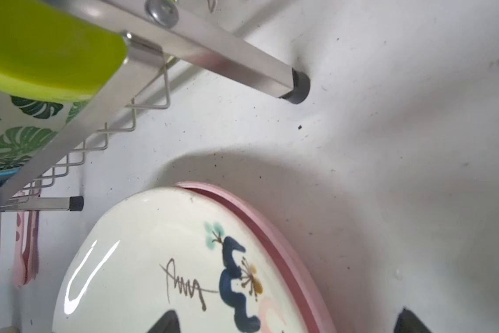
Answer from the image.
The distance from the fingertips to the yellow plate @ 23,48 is 0.135 m.
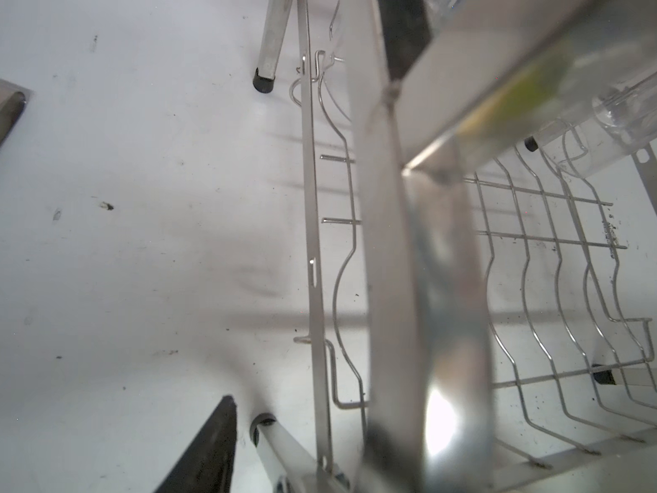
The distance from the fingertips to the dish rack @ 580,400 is 0.278 m.
